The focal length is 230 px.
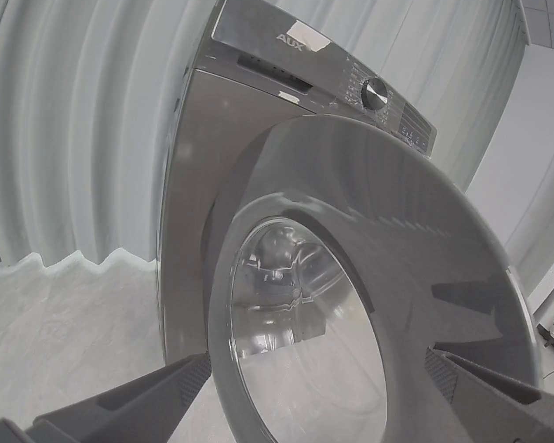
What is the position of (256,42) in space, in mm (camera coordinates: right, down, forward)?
(-34, -237, 263)

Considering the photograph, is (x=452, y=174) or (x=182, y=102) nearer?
(x=182, y=102)

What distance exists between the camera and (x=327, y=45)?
303mm

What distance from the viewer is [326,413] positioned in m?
0.542

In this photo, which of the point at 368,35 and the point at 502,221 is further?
the point at 502,221

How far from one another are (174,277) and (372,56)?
114.4 cm

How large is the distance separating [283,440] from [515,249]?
274.8cm

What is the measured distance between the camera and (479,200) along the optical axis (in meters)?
1.870

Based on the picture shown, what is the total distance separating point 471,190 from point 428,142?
7.317 feet

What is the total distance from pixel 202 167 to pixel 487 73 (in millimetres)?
2265

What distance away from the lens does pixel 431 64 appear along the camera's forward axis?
38.49 inches

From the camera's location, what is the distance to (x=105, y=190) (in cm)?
72.9

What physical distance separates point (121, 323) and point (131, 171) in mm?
504

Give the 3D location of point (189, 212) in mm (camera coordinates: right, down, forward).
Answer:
(-141, -15, 363)

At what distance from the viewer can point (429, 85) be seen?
3.466 ft

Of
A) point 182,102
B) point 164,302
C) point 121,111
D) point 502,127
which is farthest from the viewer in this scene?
point 502,127

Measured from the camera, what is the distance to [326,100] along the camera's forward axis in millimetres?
347

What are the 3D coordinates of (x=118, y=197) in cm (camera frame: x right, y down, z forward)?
(-58.6, -9.5, 77.1)

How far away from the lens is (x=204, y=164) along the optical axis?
1.100 ft

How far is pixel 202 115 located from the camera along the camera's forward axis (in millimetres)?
299

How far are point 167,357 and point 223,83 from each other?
0.614 meters

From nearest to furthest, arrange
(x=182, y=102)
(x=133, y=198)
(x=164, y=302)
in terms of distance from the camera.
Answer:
(x=182, y=102)
(x=164, y=302)
(x=133, y=198)
